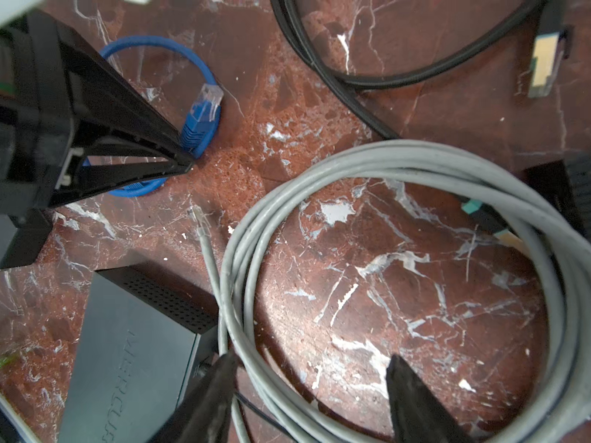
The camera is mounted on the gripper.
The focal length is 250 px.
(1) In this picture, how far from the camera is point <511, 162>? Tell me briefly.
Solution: The distance from the camera to point <511, 162> is 128 millimeters.
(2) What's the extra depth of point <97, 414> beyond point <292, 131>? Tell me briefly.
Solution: The front-to-back separation from point <292, 131> back to point <97, 414> is 34 millimeters.
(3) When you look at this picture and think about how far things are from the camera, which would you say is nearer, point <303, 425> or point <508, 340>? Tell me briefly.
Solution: Comparing how far point <303, 425> and point <508, 340> are from the camera, the nearer is point <508, 340>.
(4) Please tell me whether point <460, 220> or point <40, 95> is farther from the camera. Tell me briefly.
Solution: Comparing point <460, 220> with point <40, 95>, the object at greater depth is point <460, 220>.
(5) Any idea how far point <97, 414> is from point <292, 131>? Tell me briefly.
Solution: The Euclidean distance from point <97, 414> to point <292, 131> measures 252 millimeters.
